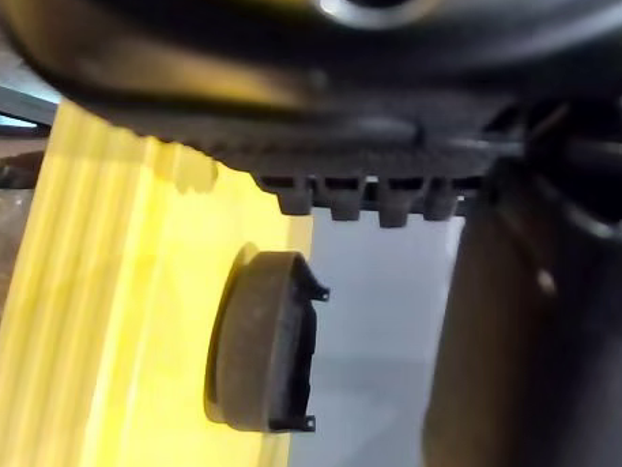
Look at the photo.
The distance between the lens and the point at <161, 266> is 206 mm.
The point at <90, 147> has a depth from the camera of 185 mm.
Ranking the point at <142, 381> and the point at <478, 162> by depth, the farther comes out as the point at <142, 381>.
